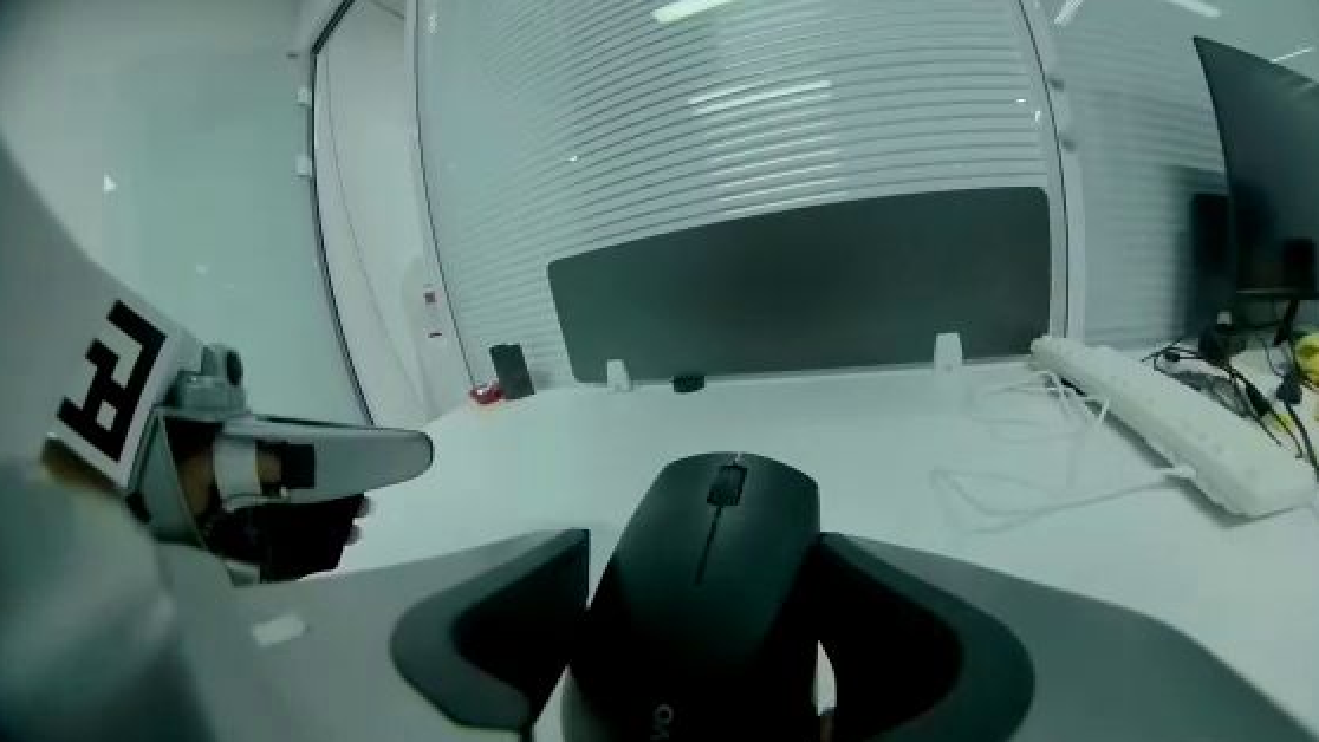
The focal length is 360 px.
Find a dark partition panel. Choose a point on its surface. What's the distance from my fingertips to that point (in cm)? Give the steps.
Where the fingertips would meet: pixel (687, 529), depth ≈ 10.7 cm
Dark partition panel: pixel (802, 303), depth ≈ 49.4 cm
Ahead = object depth − fingertip depth = 49.4 − 10.7 = 38.7 cm
Right of the fingertips ≈ 14.0 cm
Down from the fingertips ≈ -13.5 cm
Total distance = √(ahead² + right² + down²) = √(38.7² + 14.0² + (-13.5)²) = 43.3 cm
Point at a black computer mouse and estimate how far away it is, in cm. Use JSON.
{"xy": [703, 648], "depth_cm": 7.2}
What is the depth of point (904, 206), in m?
0.412
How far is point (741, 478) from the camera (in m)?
0.107
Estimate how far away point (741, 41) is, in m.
0.426
